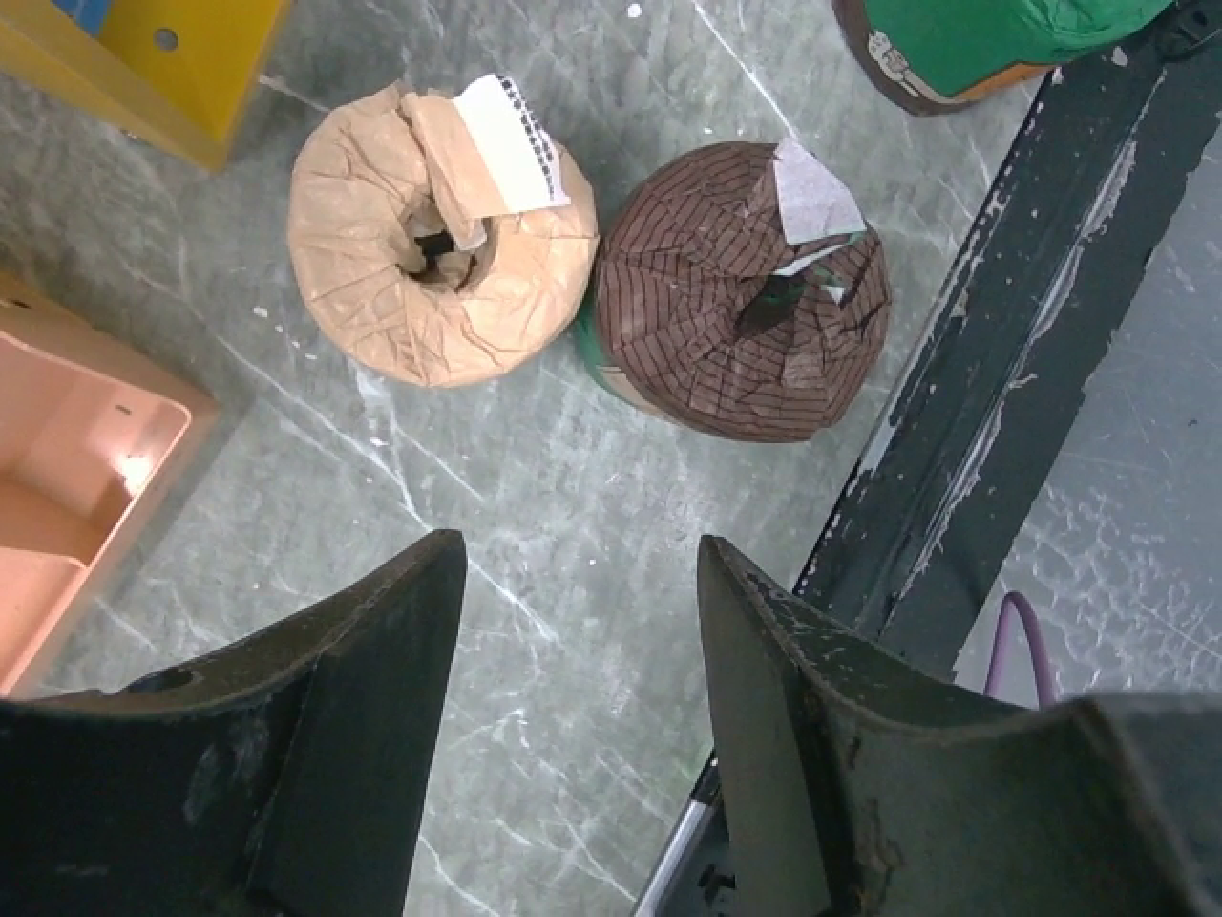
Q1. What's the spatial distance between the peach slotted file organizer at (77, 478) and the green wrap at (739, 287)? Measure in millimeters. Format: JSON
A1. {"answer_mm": 320}

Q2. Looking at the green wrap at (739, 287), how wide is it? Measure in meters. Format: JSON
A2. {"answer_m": 0.116}

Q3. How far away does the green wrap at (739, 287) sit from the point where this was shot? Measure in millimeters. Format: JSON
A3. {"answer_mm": 280}

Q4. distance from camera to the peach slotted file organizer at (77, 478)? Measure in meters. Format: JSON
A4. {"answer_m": 0.354}

